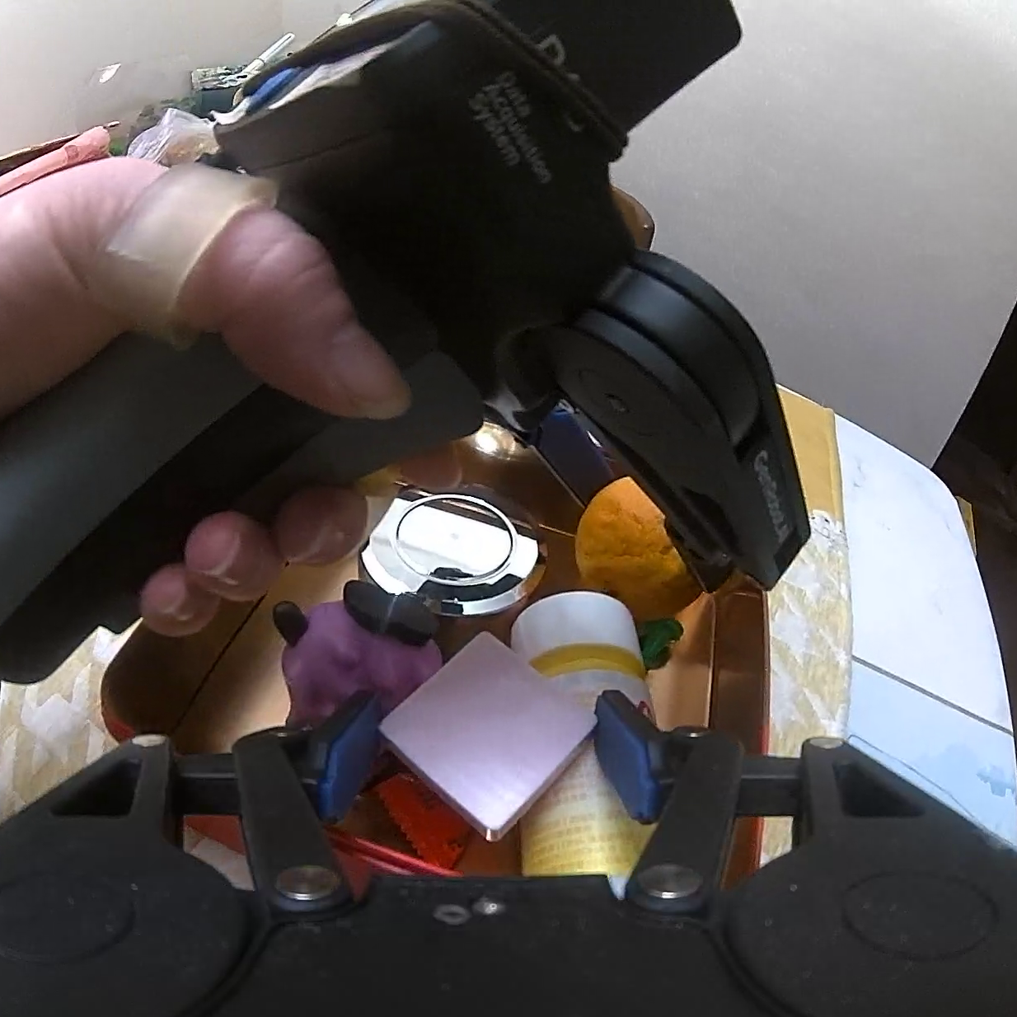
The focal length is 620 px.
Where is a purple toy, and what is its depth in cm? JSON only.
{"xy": [368, 641], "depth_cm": 17.9}
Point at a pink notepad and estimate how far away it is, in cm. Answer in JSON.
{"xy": [487, 730], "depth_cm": 13.9}
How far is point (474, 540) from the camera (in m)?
0.245
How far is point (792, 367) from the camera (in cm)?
107.3
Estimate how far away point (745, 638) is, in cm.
21.1
